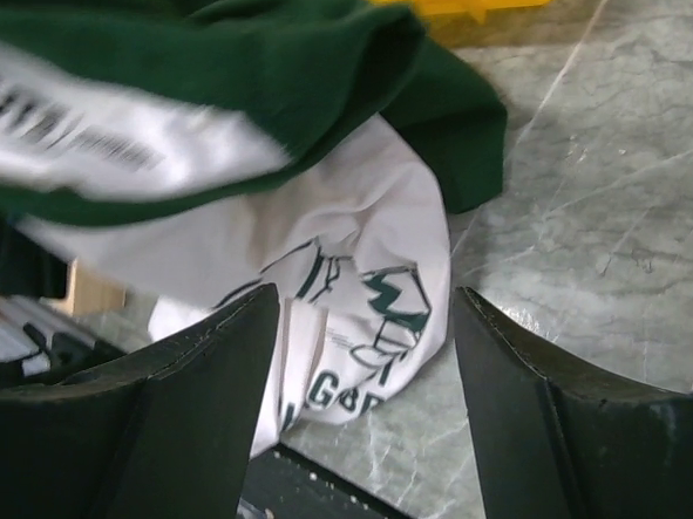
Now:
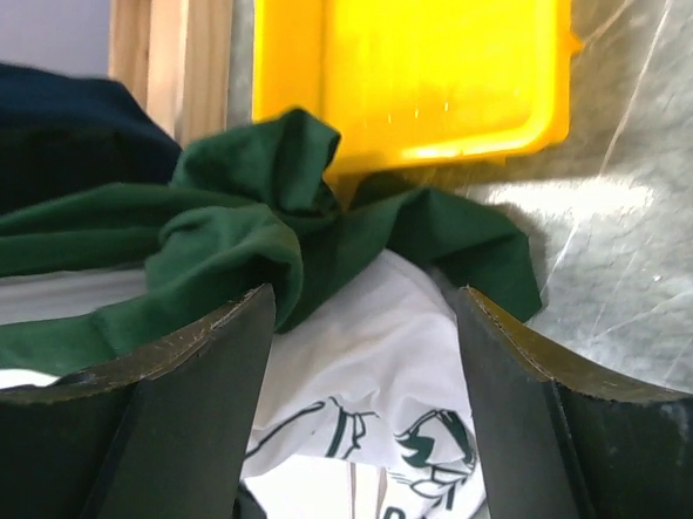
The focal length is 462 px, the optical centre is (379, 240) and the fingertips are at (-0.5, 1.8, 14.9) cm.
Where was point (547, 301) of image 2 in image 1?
[507, 175]
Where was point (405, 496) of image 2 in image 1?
[341, 361]
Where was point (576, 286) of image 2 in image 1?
[539, 159]
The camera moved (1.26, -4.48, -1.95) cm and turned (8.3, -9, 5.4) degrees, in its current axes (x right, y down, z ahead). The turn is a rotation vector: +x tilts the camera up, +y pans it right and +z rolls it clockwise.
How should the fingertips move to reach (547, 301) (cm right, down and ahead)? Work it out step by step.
Match in image 1: (507, 175)
Lens distortion: small
Corrected for the turn = (507, 175) rotated by (-8.3, 9, -5.4) degrees = (583, 225)
Disparity in y = 225 − 301 = -76 px
Pixels from centre = 225 − 240 = -15 px
Depth = (focal length × move down − pixels from centre × move ahead) / disparity = (462 × (-4.48) − (-15) × (-1.95)) / (-76) = (-2069.76 − 29.25) / (-76) = -2099.01 / (-76) = 27.6 cm
Right of the camera = (x − centre x) × depth / focal length = (547 − 379) × 27.6 / 462 = 10.0 cm
Down from the camera = (y − centre y) × depth / focal length = (301 − 240) × 27.6 / 462 = 3.6 cm
Offset = (right, down, depth) − fingertips = (10.0, 3.6, 27.6) − (-0.5, 1.8, 14.9) = (10.5, 1.8, 12.7) cm
Between the fingers? no
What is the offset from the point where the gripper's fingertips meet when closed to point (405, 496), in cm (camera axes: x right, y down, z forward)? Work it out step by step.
Match in image 1: (341, 361)
Lens distortion: small
Corrected for the turn = (341, 361) rotated by (-8.3, 9, -5.4) degrees = (429, 436)
Disparity in y = 436 − 496 = -60 px
Pixels from centre = 436 − 240 = 196 px
Depth = (focal length × move down − pixels from centre × move ahead) / disparity = (462 × (-4.48) − 196 × (-1.95)) / (-60) = (-2069.76 − (-382.2)) / (-60) = -1687.56 / (-60) = 28.1 cm
Right of the camera ≈ 1.5 cm
Down from the camera ≈ 15.7 cm
Offset = (right, down, depth) − fingertips = (1.5, 15.7, 28.1) − (-0.5, 1.8, 14.9) = (2.0, 13.9, 13.2) cm
Between the fingers? no
